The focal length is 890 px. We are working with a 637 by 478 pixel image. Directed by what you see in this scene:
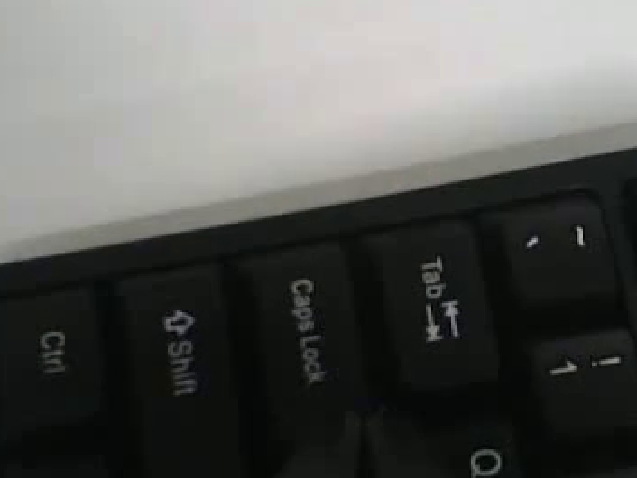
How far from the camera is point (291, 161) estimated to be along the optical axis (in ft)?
0.498

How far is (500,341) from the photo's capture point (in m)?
0.124

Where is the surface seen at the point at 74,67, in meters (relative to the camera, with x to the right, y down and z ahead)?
(-0.042, -0.030, 0.158)

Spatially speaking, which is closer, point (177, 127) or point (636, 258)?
point (636, 258)

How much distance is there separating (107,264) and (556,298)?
0.067 metres

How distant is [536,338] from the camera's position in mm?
124

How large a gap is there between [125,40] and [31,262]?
0.147ft

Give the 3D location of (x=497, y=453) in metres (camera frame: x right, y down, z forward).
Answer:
(0.024, 0.029, 0.120)

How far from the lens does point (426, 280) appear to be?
0.127 m

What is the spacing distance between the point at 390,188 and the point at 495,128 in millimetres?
21

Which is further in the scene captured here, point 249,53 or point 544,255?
point 249,53

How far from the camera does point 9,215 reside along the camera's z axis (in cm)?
15.2

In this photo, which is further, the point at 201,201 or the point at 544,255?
the point at 201,201

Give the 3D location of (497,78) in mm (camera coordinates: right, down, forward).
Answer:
(31, -28, 153)

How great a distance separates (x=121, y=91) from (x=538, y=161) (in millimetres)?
72

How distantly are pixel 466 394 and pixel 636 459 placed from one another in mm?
24

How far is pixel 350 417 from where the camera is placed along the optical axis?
11.4cm

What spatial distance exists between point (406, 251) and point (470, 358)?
18mm

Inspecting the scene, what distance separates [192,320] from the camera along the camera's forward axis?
12.9cm

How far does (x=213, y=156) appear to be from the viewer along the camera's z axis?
0.153 metres

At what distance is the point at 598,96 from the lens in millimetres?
152
